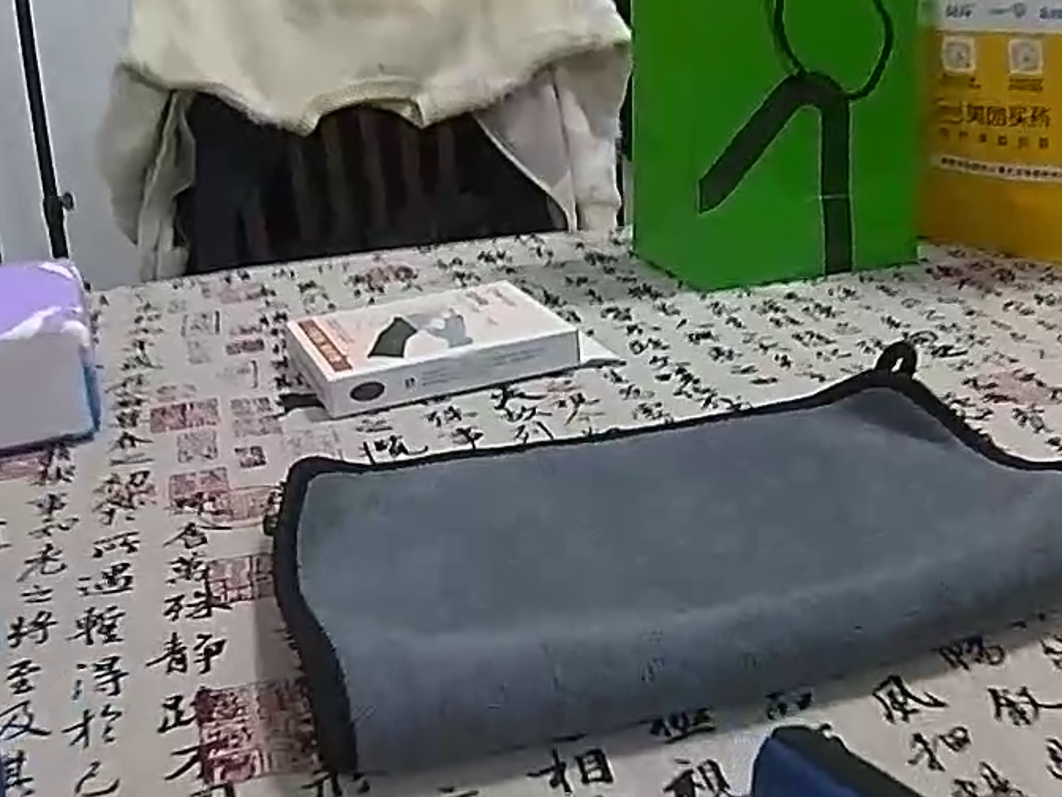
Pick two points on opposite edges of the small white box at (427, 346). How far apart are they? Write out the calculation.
Physical span ≈ 13.7 cm
Endpoints: (298, 371), (564, 320)
Span in the image = √((564 − 298)² + (371 − 320)²) = 271 px
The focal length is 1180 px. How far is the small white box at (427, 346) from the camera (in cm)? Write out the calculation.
Distance from the camera = focal length × physical span / span in the image = 1180 × 13.7 / 271 = 59.7 cm
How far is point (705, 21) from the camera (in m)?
0.640
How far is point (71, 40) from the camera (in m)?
1.759
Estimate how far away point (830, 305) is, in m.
0.658
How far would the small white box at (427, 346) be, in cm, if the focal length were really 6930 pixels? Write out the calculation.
Distance from the camera = focal length × physical span / span in the image = 6930 × 13.7 / 271 = 350.3 cm
